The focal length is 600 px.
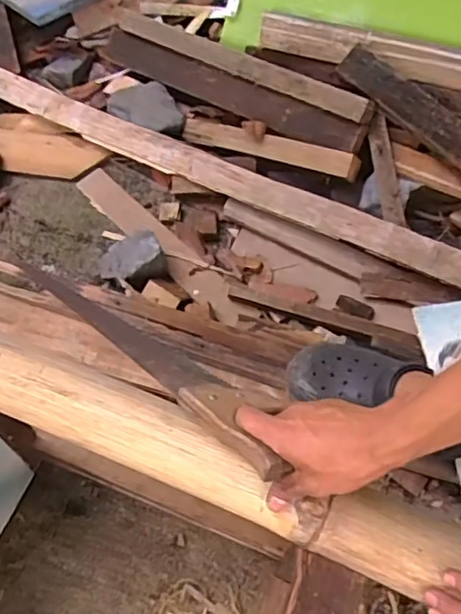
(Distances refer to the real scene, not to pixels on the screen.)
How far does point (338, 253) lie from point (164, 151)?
36.1cm

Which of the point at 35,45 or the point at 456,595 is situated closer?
the point at 456,595

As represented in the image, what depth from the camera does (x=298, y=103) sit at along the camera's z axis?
1047 millimetres

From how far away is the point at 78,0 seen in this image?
3.742 ft

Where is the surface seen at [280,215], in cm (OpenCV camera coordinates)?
(8.6, -15.7, 104.2)

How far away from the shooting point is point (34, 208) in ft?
3.641

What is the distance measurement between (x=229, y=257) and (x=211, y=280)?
0.052 m

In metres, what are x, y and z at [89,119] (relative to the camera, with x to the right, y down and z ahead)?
(-0.260, -0.347, 1.127)

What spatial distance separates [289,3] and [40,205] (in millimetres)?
763

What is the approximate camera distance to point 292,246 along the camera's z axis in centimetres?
105.9

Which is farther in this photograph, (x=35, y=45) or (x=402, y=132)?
(x=35, y=45)

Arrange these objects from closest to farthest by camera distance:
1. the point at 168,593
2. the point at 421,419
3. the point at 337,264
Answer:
the point at 421,419, the point at 168,593, the point at 337,264

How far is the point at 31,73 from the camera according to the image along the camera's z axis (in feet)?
4.033

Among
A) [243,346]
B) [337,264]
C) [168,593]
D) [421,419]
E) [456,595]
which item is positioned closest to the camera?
[421,419]

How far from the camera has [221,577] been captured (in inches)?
33.55

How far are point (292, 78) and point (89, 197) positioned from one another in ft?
1.368

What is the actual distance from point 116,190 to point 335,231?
1.366ft

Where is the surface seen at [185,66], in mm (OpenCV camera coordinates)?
(-82, -441, 1123)

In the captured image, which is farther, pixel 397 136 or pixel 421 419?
pixel 397 136

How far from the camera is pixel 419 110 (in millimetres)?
1024

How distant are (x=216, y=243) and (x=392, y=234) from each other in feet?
1.002

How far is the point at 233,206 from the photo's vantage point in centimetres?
108.2

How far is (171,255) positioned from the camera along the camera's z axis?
1.079 metres
